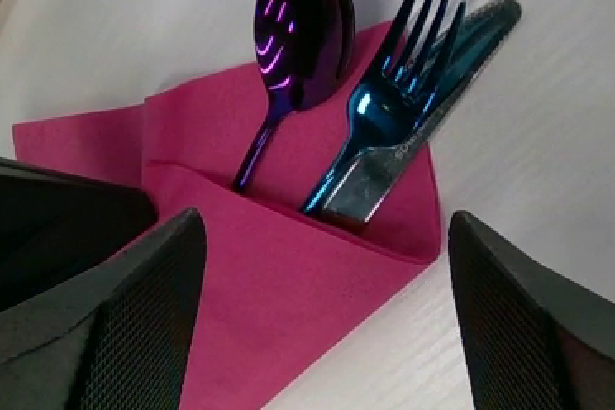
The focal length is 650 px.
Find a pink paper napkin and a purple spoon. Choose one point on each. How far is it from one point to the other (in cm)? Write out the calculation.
Pink paper napkin: at (290, 281), depth ~ 22.6 cm
Purple spoon: at (305, 9), depth ~ 18.9 cm
Gap across the image ~ 8.7 cm
Depth gap = 22.6 - 18.9 = 3.7 cm
Straight-line distance = sqrt(gap across the image**2 + depth gap**2) = sqrt(8.7**2 + 3.7**2) = 9.5 cm
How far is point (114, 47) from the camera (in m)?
0.263
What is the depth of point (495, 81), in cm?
19.1
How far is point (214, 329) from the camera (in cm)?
24.0
